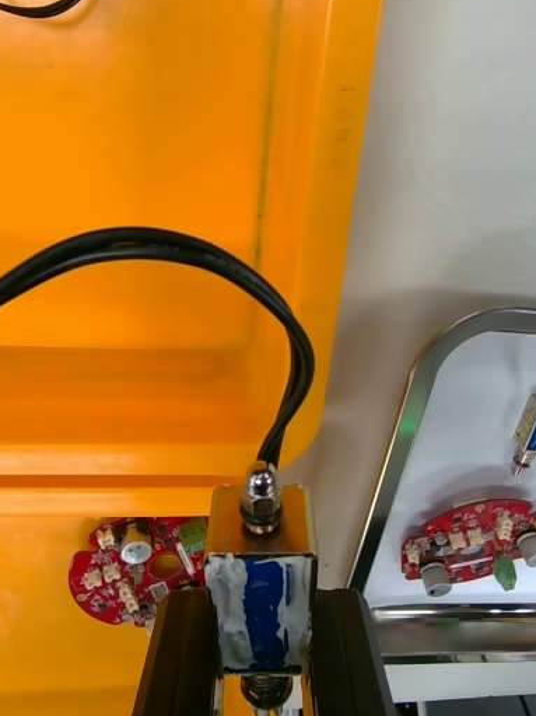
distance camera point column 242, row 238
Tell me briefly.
Looks like 23.9 centimetres.
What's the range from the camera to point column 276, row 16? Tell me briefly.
That's 19.8 centimetres.
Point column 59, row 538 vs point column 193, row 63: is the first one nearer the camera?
nope
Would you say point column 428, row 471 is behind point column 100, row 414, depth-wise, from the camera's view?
yep
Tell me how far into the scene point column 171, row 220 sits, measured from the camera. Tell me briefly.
Its depth is about 23.2 centimetres.
